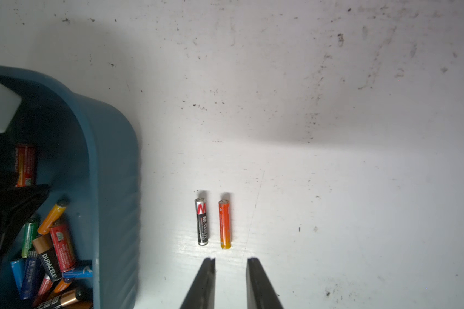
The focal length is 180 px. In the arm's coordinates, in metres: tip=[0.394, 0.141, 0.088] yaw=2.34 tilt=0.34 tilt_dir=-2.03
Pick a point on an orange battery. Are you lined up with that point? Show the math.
Orange battery: at (223, 203)
Where the gripper would land: (237, 208)
Gap right in the image: about -0.012 m
Gap up in the image: about 0.006 m
Image right, in the arm's axes = (cos(yaw), sin(yaw)) = (cos(2.34), sin(2.34)) = (-0.696, 0.718)
Image up, in the arm's axes = (-sin(yaw), cos(yaw)) = (-0.718, -0.696)
Move = gap right * image right + gap up * image up = -0.012 * (-0.696, 0.718) + 0.006 * (-0.718, -0.696) = (0.004, -0.013) m
Target = tip + move = (0.394, 0.141) + (0.004, -0.013) = (0.398, 0.128) m
Distance to move = sqrt(0.004^2 + (-0.013)^2) = 0.014 m
Lined up (within 0.02 m)? 0.014 < 0.02, so yes
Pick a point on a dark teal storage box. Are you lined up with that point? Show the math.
Dark teal storage box: at (100, 132)
Where the gripper would land: (237, 208)
Gap right in the image: about -0.089 m
Gap up in the image: about 0.064 m
Image right, in the arm's axes = (cos(yaw), sin(yaw)) = (cos(2.34), sin(2.34)) = (-0.696, 0.718)
Image up, in the arm's axes = (-sin(yaw), cos(yaw)) = (-0.718, -0.696)
Move = gap right * image right + gap up * image up = -0.089 * (-0.696, 0.718) + 0.064 * (-0.718, -0.696) = (0.016, -0.108) m
Target = tip + move = (0.394, 0.141) + (0.016, -0.108) = (0.410, 0.033) m
Distance to move = sqrt(0.016^2 + (-0.108)^2) = 0.109 m
Lined up (within 0.02 m)? 0.109 >= 0.02, so no
